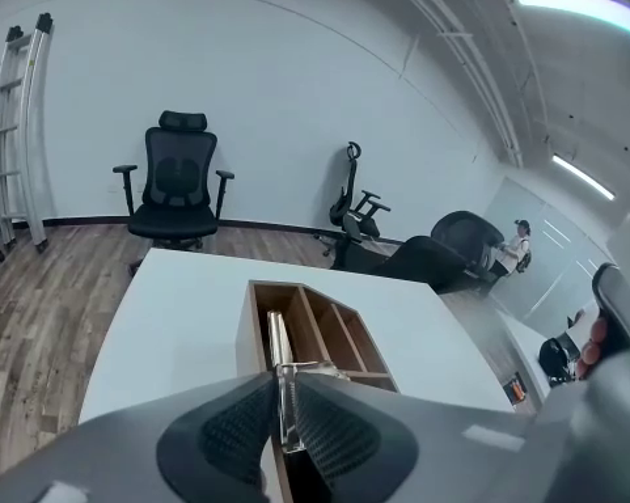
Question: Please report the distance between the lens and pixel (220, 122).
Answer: About 4.49 m.

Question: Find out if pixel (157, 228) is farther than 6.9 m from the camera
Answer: No.

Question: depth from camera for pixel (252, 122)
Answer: About 4.86 m.

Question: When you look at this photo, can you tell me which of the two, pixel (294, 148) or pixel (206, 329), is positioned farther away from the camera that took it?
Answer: Pixel (294, 148).

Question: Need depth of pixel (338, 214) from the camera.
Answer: About 6.39 m.

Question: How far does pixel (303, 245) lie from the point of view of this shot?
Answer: About 6.14 m.

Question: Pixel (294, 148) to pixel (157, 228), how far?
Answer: About 4.49 m.

